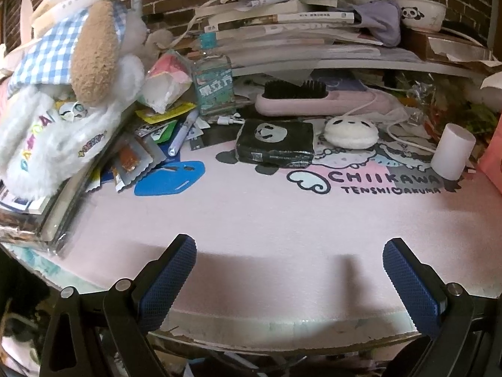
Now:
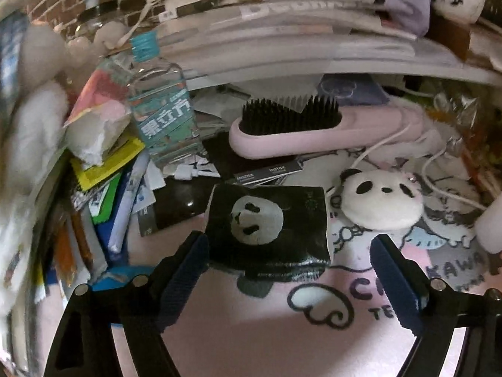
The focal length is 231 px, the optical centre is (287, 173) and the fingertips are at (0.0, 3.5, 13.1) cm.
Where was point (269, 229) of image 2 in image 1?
[278, 136]
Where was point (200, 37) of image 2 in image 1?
[236, 44]
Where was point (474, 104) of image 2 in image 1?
[432, 88]
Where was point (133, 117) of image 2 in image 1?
[194, 82]
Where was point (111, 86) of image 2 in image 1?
[178, 63]
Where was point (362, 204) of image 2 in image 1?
[336, 128]
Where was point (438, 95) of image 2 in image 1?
[411, 89]
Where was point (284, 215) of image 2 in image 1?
[288, 131]
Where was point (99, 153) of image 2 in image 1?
[165, 103]
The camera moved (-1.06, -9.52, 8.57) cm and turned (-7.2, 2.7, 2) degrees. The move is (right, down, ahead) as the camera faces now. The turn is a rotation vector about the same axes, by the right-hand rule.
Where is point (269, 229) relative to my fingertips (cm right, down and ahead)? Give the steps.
In image 1: (278, 136)
Lens distortion: small
Corrected for the turn = (278, 136) rotated by (7.2, -2.7, -2) degrees = (265, 106)
Shift in y = 106 - 229 = -123 px
Pixels from centre = 106 - 173 = -67 px
Depth = (focal length * move down - pixels from centre * move ahead) / shift = (231 * (-9.52) - (-67) * 8.57) / (-123) = (-2199.12 - (-574.19)) / (-123) = -1624.93 / (-123) = 13.2 cm
Right of the camera = (x - centre x) * depth / focal length = (269 - 287) * 13.2 / 231 = -1.0 cm
Down from the camera = (y - centre y) * depth / focal length = (229 - 173) * 13.2 / 231 = 3.2 cm
From the fingertips = (right, down, depth) - fingertips = (-1.0, 3.2, 13.2) - (0.0, 3.5, 13.1) = (-1.0, -0.3, 0.1) cm
Is that point where the fingertips would close? yes
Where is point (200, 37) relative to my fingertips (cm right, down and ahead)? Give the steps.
In image 1: (236, 44)
Lens distortion: too large to triangulate
Estimated depth ≈ 19.0 cm
Right of the camera ≈ -8.7 cm
Down from the camera ≈ -13.6 cm
From the fingertips = (right, down, depth) - fingertips = (-8.7, -13.6, 19.0) - (0.0, 3.5, 13.1) = (-8.7, -17.1, 5.9) cm
Is that point where the fingertips would close? no
